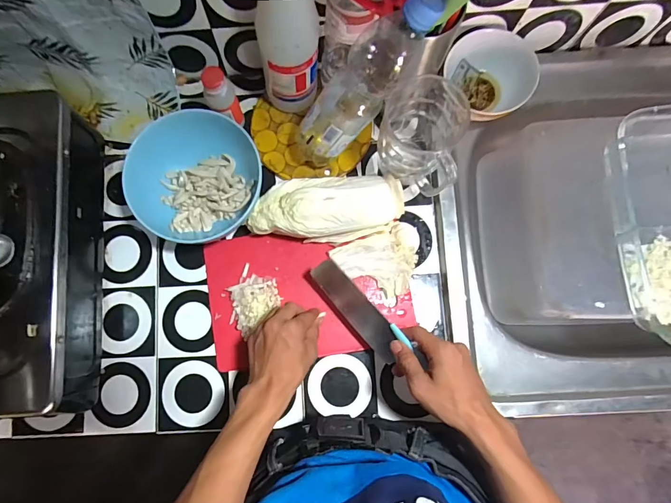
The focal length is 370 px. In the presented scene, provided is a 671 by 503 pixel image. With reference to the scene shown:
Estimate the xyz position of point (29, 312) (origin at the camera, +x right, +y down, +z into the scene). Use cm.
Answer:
(-34.3, 6.9, 38.0)

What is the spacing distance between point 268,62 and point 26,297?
0.389 meters

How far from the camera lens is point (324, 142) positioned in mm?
468

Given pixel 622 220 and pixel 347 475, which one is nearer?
pixel 347 475

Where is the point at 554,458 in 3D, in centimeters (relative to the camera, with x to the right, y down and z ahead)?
(70.0, 67.4, 120.8)

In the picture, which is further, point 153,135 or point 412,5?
point 153,135

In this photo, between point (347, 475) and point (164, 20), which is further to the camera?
point (164, 20)

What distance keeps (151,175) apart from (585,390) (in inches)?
25.10

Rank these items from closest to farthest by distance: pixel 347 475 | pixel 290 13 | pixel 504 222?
pixel 347 475, pixel 290 13, pixel 504 222

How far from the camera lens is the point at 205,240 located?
1.630 feet

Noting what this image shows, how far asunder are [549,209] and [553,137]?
92 millimetres

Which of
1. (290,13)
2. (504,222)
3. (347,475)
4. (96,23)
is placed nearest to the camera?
(347,475)

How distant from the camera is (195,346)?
19.19 inches

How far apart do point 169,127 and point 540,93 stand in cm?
51.5

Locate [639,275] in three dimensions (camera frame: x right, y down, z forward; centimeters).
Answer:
(35.6, 3.1, 46.8)

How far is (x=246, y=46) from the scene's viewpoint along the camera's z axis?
20.21 inches

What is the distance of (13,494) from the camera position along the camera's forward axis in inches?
45.28

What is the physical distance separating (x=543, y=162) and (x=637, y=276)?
0.175 m

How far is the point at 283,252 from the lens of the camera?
509 millimetres

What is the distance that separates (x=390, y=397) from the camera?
1.590 ft

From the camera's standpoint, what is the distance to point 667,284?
0.477 m

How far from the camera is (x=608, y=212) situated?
50.8 cm

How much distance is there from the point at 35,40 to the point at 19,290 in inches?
12.71
